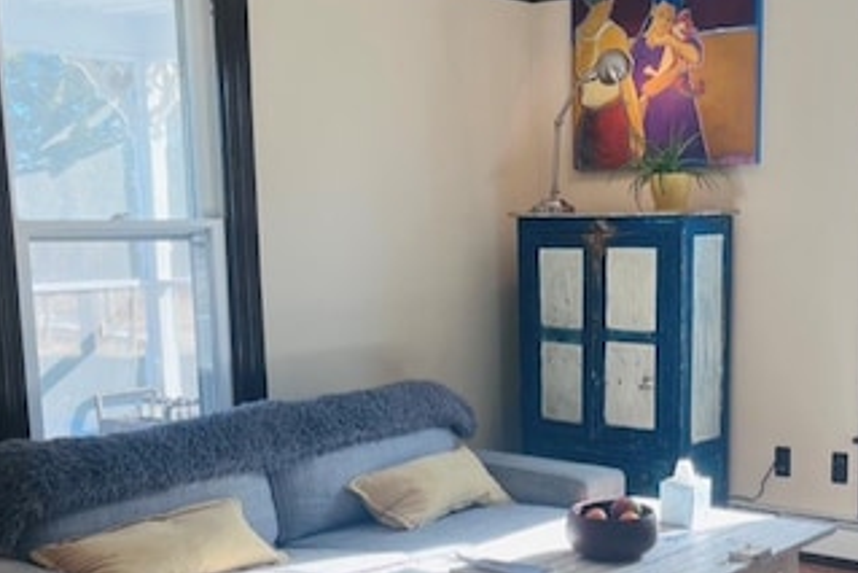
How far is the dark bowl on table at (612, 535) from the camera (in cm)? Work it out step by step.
Edge pixels: (568, 531), (658, 531)
True size ≈ 23.4 cm
Apparent size = 658 − 568 = 90 px
Focal length ≈ 1280 px
Depth = focal length × true size ÷ apparent size = 1280 × 23.4 ÷ 90 = 332.8 cm
